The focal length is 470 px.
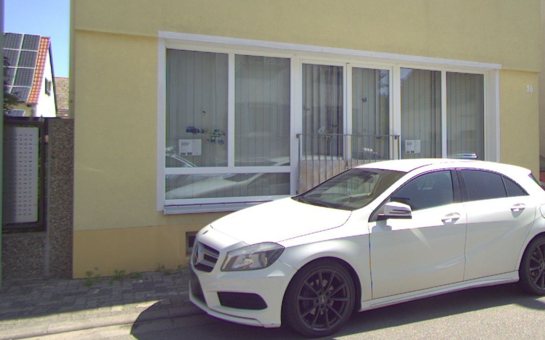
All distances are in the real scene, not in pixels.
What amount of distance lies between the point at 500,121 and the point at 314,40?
373 centimetres

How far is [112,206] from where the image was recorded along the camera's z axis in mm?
6044

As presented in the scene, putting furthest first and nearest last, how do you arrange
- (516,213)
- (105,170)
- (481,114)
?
(481,114) > (105,170) > (516,213)

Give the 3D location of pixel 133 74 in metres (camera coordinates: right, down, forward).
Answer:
(-1.72, -1.16, 6.04)

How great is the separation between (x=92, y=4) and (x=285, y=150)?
3127 mm

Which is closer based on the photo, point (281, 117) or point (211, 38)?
point (211, 38)

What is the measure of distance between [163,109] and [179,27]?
108 cm

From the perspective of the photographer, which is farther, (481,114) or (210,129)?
(481,114)

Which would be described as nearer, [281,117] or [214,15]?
[214,15]

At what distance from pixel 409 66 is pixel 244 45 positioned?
291 centimetres

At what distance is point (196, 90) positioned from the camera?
6.64m

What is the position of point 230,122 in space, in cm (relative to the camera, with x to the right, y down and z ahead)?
(-58, -65, 667)

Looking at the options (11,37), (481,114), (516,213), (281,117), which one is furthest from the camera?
(11,37)

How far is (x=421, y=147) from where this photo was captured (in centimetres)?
784

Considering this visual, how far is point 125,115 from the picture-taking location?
603 centimetres

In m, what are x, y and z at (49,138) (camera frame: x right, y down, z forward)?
(-2.63, -0.37, 5.92)

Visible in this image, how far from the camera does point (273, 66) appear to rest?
6981mm

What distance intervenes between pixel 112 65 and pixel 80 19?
2.01 feet

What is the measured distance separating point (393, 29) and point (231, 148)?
3026 millimetres

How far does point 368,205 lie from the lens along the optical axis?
420 centimetres

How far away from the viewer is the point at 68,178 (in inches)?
235

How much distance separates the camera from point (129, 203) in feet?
19.9

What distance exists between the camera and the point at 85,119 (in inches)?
232
